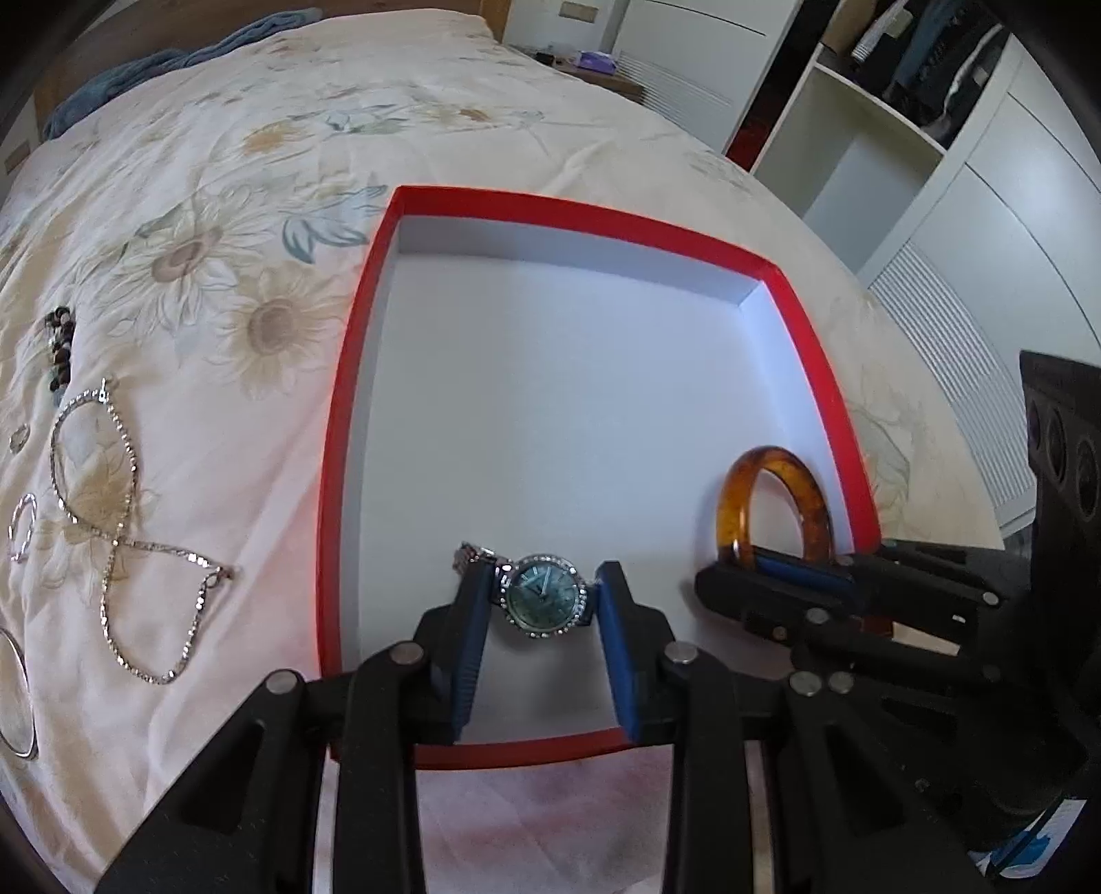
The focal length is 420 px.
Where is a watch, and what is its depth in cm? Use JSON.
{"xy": [541, 591], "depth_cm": 11.1}
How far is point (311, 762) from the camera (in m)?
0.055
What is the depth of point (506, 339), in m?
0.173
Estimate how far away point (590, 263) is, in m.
0.199
